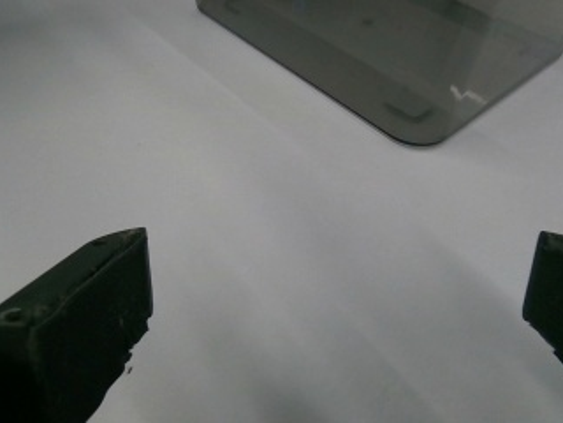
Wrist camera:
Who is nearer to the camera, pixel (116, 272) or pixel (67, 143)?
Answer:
Pretty sure it's pixel (116, 272).
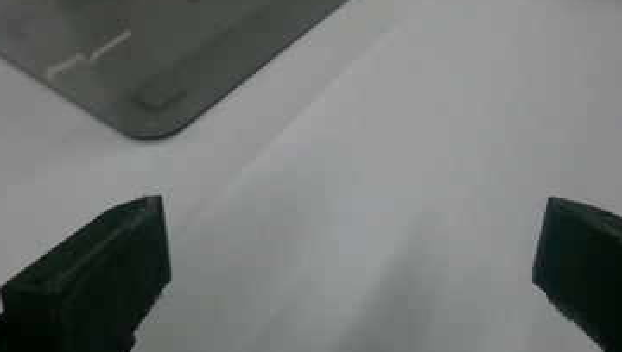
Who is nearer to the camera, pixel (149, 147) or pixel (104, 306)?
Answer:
Pretty sure it's pixel (104, 306).
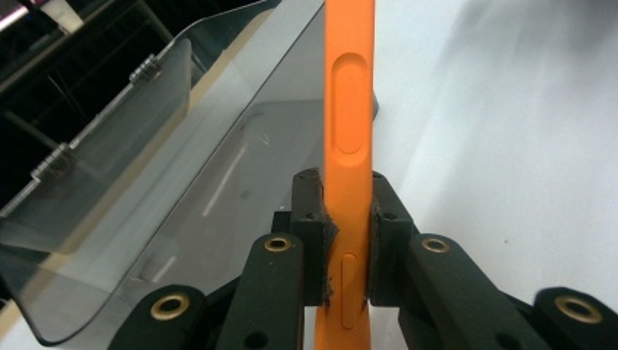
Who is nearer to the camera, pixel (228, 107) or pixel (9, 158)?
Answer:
Pretty sure it's pixel (228, 107).
